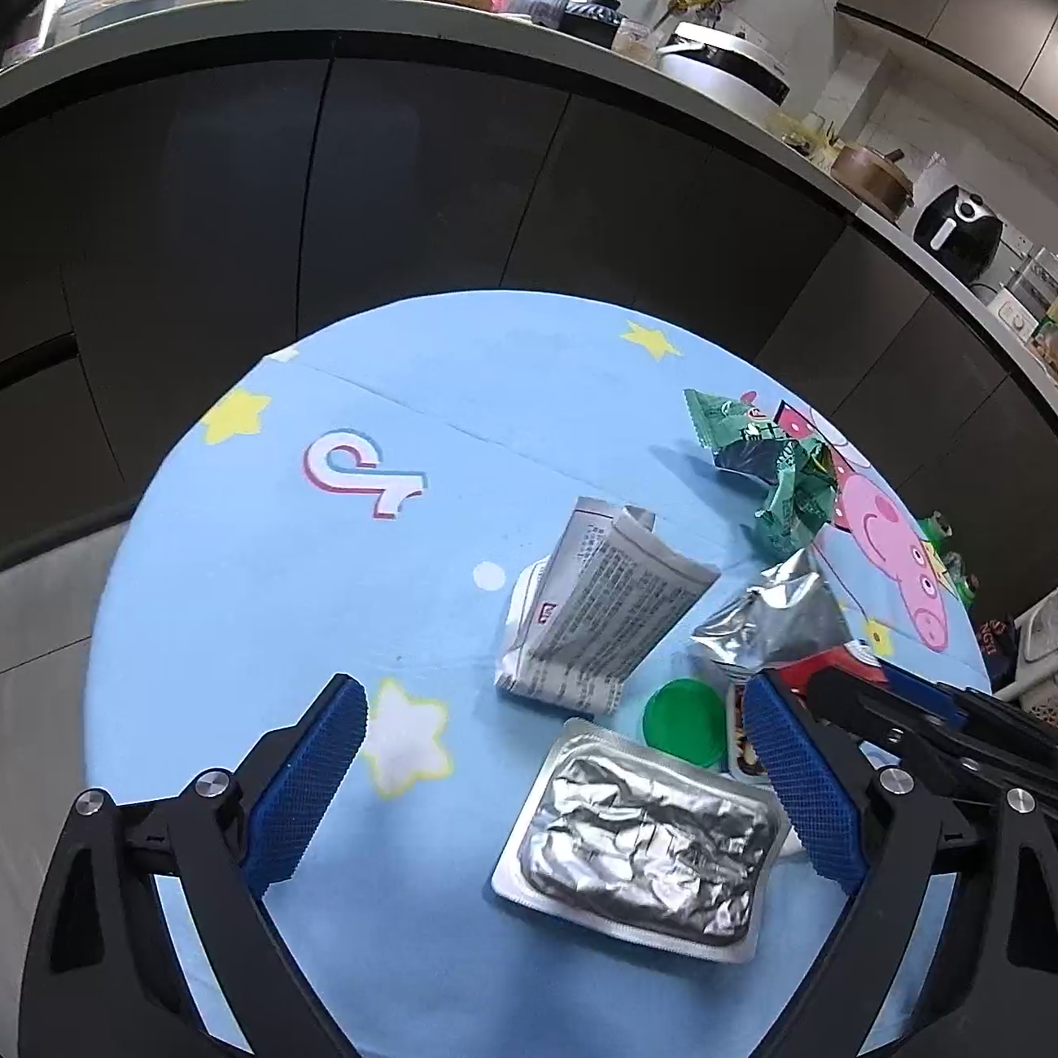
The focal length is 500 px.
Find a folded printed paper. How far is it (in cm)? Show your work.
Pixel: (605, 618)
Edge pixels: (538, 579), (654, 647)
Apparent span = √((654 - 538)² + (647 - 579)²) = 134 px
True span ≈ 4.3 cm
Depth = focal length · true span / apparent span = 500 · 4.3 / 134 = 16.0 cm
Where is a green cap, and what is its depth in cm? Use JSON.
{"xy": [682, 719], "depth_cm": 18.4}
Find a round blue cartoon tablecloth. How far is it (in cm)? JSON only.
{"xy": [263, 570], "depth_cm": 16.5}
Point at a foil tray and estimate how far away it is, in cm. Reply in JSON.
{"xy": [644, 847], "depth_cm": 14.2}
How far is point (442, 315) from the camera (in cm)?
29.0
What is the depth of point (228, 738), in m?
0.128
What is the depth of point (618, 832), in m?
0.144
